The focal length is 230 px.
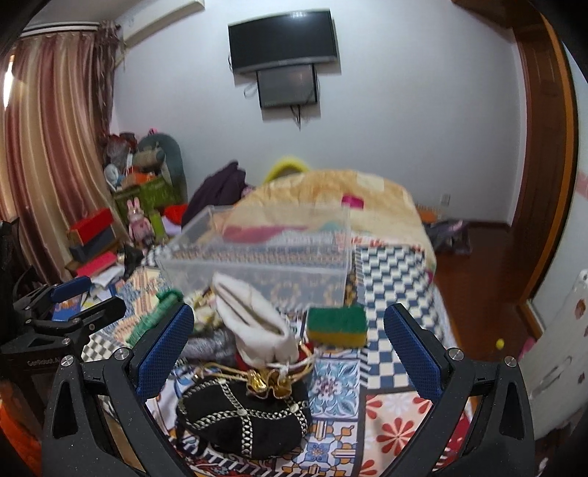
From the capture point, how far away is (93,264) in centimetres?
75.7

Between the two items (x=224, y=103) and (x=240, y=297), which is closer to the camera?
(x=240, y=297)

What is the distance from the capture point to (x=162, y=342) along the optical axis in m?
0.076

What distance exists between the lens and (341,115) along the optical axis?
136.6cm

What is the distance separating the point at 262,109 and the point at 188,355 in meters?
1.631

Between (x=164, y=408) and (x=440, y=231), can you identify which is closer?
(x=164, y=408)

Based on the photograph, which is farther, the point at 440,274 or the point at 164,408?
the point at 440,274

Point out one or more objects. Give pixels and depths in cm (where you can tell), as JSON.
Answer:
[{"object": "white cabinet", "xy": [559, 349]}, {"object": "cream cloth", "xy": [254, 319], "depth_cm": 19.0}, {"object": "bin", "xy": [257, 257]}]

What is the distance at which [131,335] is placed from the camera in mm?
222

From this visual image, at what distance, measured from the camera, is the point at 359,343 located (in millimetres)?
217

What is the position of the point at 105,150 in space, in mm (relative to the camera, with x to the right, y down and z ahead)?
(-1678, -860, 1453)

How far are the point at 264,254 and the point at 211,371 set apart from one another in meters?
0.219

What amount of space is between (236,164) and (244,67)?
0.803 metres

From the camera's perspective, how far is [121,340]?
9.69 inches

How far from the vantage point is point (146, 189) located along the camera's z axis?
140.8cm

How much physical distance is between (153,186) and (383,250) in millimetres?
1693

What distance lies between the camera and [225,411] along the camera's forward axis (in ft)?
0.447

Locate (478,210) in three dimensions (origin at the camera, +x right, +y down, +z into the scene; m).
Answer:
(1.715, -0.294, 1.488)
